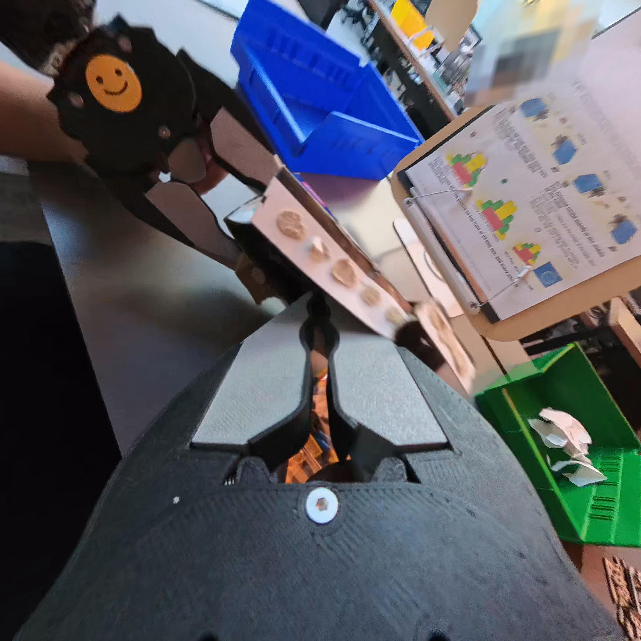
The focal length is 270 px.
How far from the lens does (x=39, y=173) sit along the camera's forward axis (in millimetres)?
215

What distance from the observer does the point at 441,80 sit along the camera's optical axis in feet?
5.840

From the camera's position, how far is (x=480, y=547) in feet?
0.146

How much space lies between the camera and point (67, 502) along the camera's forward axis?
21.4 centimetres

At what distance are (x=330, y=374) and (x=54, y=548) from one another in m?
0.282

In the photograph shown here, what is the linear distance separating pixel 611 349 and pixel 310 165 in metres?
1.821

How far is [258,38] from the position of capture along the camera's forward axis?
408 mm

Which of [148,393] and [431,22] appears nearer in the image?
[148,393]

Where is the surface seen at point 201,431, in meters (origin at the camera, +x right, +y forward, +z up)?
(-0.030, 0.067, -0.027)

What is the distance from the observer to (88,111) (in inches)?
5.89

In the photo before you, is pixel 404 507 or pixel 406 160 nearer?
pixel 404 507

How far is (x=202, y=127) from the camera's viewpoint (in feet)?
0.588

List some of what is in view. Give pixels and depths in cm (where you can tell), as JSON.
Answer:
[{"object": "blue bin", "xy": [329, 114]}, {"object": "box", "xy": [329, 256], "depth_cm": 10.2}, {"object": "green bin", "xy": [572, 485], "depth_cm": 43.8}, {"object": "wooden stand", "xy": [537, 194], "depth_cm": 38.4}]

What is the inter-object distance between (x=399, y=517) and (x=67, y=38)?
0.197 metres

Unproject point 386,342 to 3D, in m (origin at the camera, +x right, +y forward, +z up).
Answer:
(0.024, 0.098, -0.008)

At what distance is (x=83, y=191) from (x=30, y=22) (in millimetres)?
179

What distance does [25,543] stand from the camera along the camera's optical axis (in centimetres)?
19.6

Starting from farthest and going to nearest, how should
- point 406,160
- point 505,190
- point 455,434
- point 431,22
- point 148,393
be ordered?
point 431,22 → point 406,160 → point 505,190 → point 148,393 → point 455,434
